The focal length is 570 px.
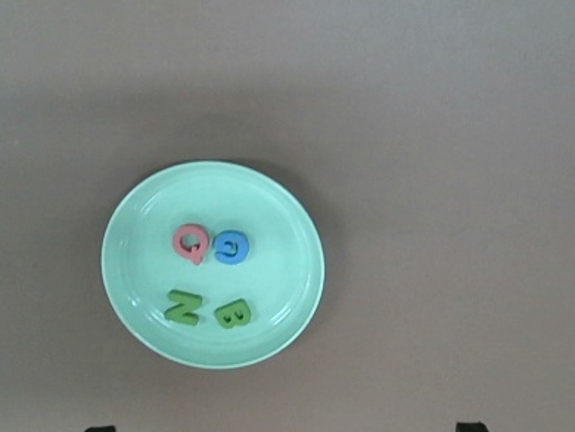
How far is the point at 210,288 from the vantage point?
1.779 feet

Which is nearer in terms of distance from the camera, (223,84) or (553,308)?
(223,84)

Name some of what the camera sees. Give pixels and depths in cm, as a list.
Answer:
- green plate (213, 264): 53.6 cm

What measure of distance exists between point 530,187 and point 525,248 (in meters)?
0.06

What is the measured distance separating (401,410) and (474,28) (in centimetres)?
37.3

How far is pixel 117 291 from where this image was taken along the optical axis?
525mm

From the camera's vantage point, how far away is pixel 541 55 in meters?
0.47

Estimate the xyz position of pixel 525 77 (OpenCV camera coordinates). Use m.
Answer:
(0.204, -0.119, 0.477)

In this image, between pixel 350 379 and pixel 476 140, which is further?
pixel 350 379

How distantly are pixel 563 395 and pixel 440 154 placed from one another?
11.35 inches

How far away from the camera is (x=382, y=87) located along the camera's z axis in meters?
0.49

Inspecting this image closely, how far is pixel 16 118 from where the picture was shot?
1.667 ft

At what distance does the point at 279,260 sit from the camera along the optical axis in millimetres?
530

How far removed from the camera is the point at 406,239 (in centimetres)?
52.3

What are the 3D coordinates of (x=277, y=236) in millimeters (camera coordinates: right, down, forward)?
(-8, 19, 524)

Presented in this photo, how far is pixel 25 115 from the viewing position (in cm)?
50.7

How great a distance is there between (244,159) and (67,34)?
17.8 centimetres

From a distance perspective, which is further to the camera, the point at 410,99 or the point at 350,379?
the point at 350,379
